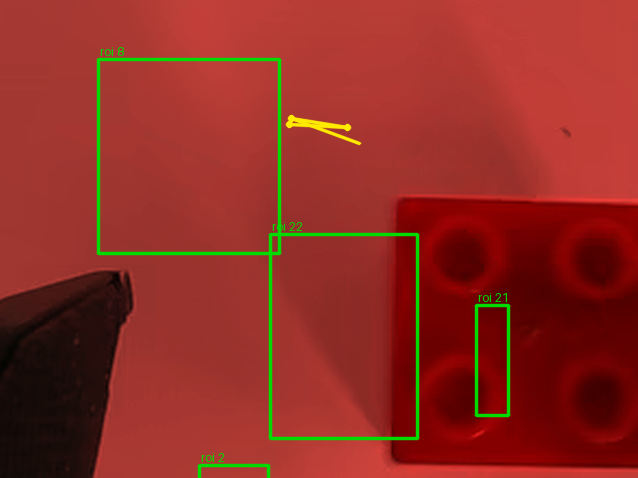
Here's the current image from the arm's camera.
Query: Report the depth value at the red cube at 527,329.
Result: 4.0 in.
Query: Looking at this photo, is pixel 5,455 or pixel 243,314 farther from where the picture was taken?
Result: Pixel 243,314.
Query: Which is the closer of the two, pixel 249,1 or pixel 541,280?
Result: Pixel 541,280.
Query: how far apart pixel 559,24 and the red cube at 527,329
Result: 2.4 in.
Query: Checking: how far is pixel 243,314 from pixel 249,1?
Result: 2.1 in.
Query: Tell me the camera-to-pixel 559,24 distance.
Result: 5.5 in.
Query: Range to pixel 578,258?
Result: 4.1 in.
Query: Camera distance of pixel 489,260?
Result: 4.1 in.
